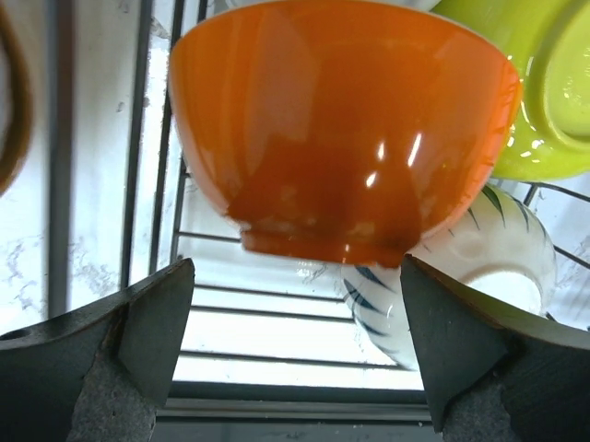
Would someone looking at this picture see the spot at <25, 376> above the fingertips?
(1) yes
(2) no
(2) no
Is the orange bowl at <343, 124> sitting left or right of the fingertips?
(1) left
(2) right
(2) right
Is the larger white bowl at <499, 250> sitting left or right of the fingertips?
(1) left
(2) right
(2) right
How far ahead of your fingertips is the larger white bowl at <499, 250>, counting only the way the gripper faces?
0.6cm
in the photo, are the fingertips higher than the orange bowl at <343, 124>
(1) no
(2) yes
(1) no
